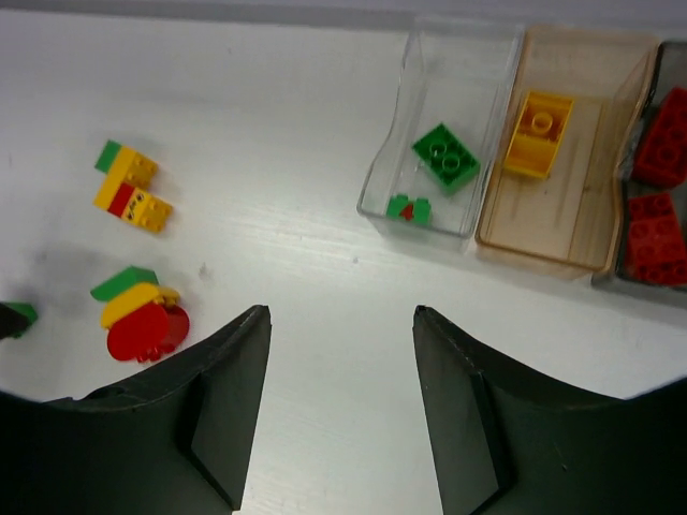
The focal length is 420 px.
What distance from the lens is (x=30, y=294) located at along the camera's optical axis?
0.428 meters

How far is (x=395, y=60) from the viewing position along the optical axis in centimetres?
37.9

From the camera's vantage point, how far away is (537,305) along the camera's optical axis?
0.312 m

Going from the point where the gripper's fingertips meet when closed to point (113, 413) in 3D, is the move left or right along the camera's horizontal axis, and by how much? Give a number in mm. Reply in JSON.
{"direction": "left", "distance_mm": 28}

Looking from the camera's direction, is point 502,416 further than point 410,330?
No

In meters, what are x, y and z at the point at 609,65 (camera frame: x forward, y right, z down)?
(0.294, 0.189, -0.133)

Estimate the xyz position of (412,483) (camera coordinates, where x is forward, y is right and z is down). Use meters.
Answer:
(0.309, 0.054, 0.167)

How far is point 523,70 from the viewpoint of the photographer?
11.28 inches

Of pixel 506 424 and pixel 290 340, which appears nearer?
pixel 506 424

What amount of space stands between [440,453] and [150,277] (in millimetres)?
338

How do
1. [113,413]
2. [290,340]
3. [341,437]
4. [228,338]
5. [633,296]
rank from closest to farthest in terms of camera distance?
1. [113,413]
2. [228,338]
3. [633,296]
4. [341,437]
5. [290,340]

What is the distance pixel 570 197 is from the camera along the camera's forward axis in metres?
0.320

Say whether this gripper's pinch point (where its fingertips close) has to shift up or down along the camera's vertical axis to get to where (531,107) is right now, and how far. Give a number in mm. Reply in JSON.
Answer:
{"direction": "up", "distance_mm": 127}

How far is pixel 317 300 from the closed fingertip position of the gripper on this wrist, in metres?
0.206

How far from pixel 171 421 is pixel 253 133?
0.366m

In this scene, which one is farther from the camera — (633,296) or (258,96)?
(258,96)

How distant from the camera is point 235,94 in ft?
1.361

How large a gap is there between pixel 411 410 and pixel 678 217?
235 mm

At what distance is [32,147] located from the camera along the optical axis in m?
0.468

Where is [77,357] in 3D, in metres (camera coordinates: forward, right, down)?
(0.400, -0.250, 0.097)

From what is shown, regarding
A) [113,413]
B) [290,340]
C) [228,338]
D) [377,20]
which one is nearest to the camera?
[113,413]

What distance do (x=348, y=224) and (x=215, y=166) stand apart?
14.6 centimetres

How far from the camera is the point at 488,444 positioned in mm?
71

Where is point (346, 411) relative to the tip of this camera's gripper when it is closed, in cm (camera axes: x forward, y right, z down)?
(18.1, 0.5, 10.1)

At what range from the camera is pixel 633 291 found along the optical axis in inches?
10.69

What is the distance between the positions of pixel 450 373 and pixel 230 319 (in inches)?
11.83

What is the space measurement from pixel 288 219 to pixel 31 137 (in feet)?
1.092
